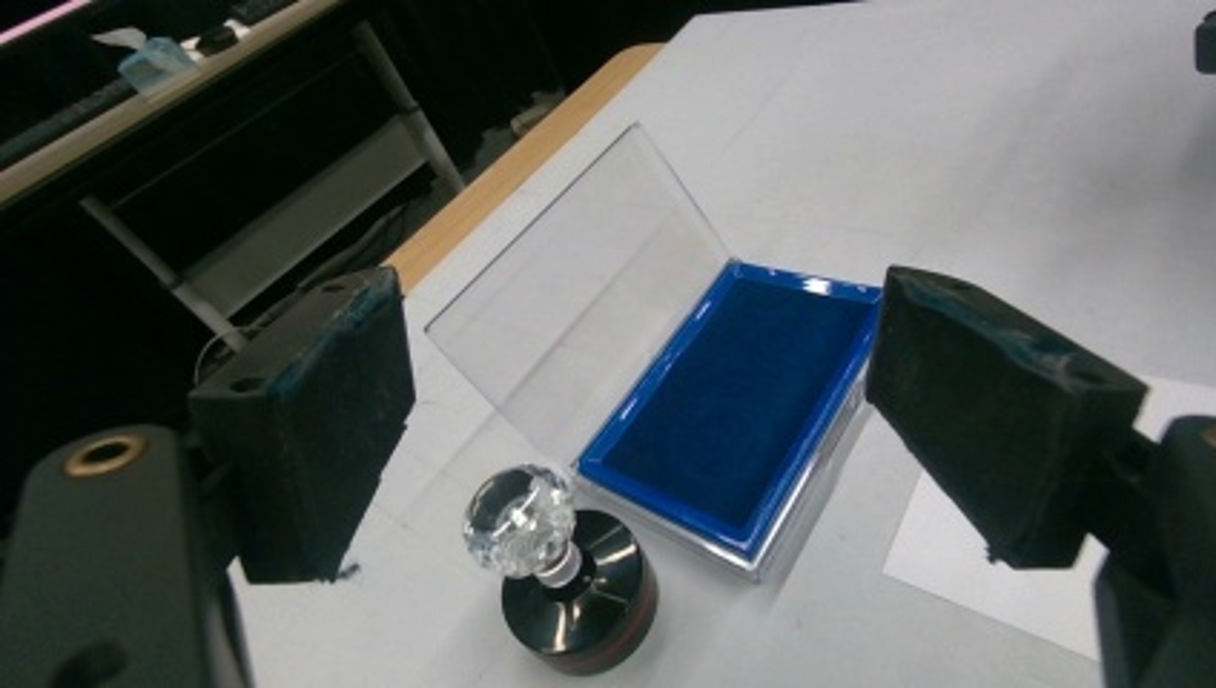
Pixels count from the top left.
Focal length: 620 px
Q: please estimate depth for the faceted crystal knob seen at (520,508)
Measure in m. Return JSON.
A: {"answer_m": 0.179}
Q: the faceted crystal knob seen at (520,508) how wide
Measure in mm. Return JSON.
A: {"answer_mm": 32}
